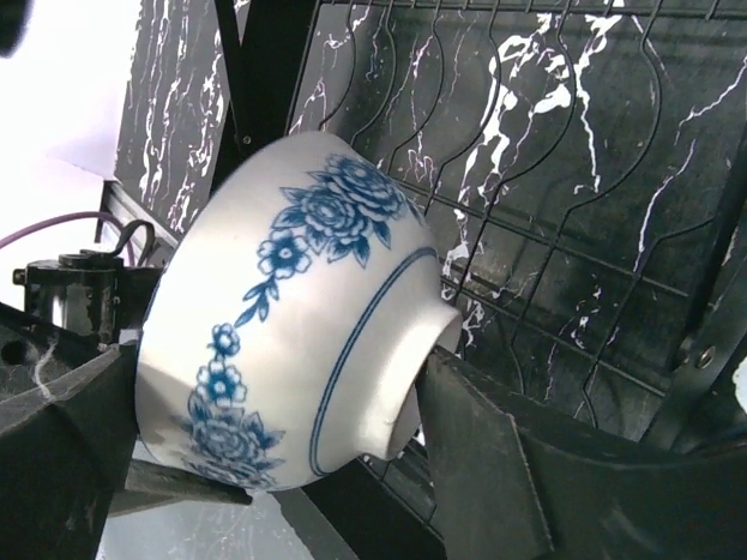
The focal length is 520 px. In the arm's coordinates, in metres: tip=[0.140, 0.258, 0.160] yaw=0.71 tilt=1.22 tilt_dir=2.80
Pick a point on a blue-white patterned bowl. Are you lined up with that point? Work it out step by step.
Blue-white patterned bowl: pixel (299, 320)
Going straight down, the gripper lands at: (546, 344)
Error right in the picture ≈ 0.028 m, ignoring height (the point only appears left of the landing spot because of the viewpoint)
Error up in the picture ≈ 0.009 m
Picture right, in the arm's axes = (cos(yaw), sin(yaw)) = (cos(0.71), sin(0.71)) = (0.758, 0.652)
Picture up, in the arm's axes = (-sin(yaw), cos(yaw)) = (-0.652, 0.758)
Move = error right × picture right + error up × picture up = 0.028 × (0.758, 0.652) + 0.009 × (-0.652, 0.758) = (0.015, 0.025) m
Goal = tip + move = (0.140, 0.258) + (0.015, 0.025) = (0.155, 0.283) m
Length of the move = √(0.015² + 0.025²) = 0.029 m
Lined up (within 0.02 m)? 0.029 ≥ 0.02, so no
